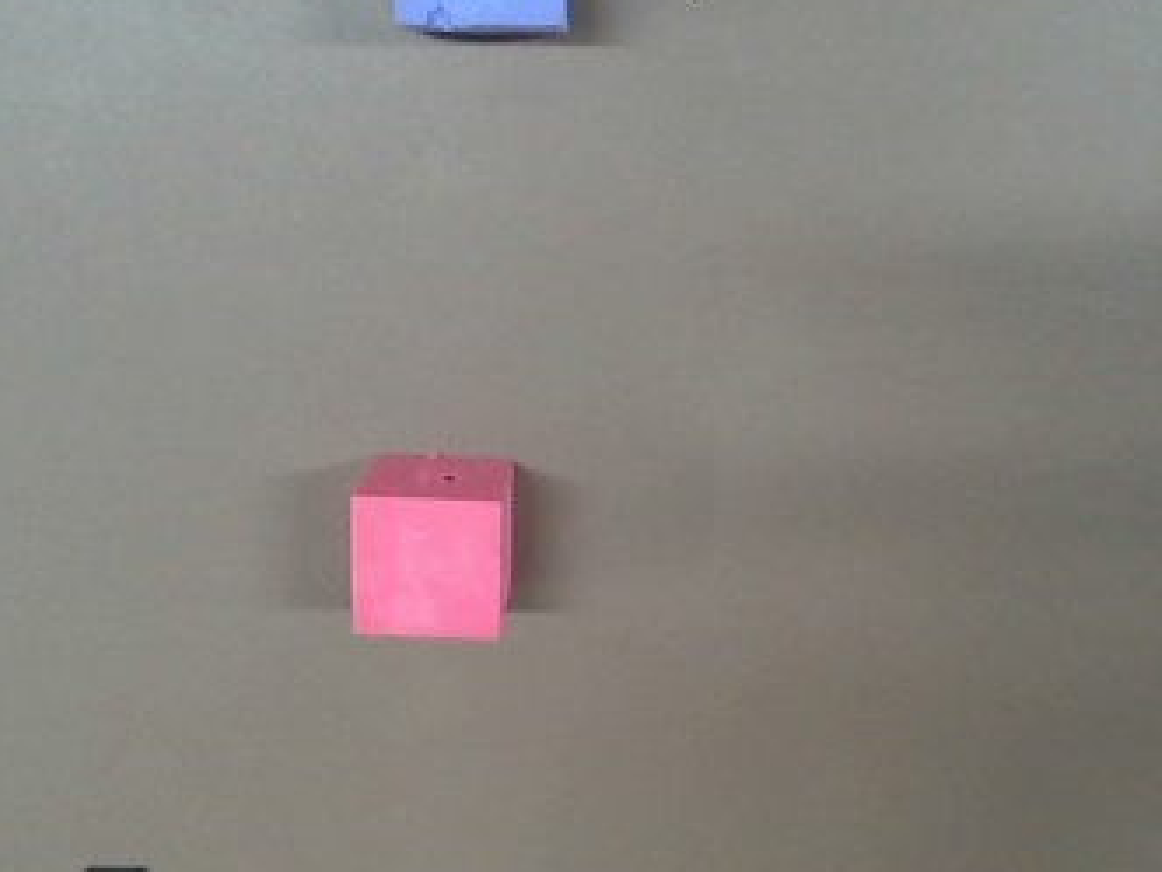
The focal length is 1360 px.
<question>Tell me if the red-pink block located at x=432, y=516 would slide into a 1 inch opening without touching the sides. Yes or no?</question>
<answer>no</answer>
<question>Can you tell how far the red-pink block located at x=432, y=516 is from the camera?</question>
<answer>Roughly 53.8 centimetres.</answer>
